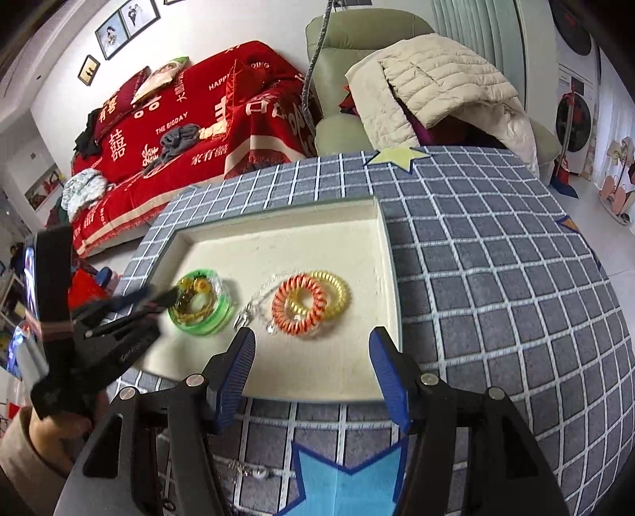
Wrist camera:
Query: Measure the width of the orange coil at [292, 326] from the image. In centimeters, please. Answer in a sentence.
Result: The width of the orange coil at [292, 326] is 5.1 cm.
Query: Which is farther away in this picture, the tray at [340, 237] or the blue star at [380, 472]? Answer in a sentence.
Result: In this photo, of the tray at [340, 237] and the blue star at [380, 472], the more distant one is the tray.
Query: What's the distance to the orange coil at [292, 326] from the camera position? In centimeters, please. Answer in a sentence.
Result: The depth of the orange coil at [292, 326] is 19.6 cm.
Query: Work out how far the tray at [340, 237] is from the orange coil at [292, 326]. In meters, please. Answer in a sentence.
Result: The segment joining the tray at [340, 237] and the orange coil at [292, 326] has a length of 0.124 m.
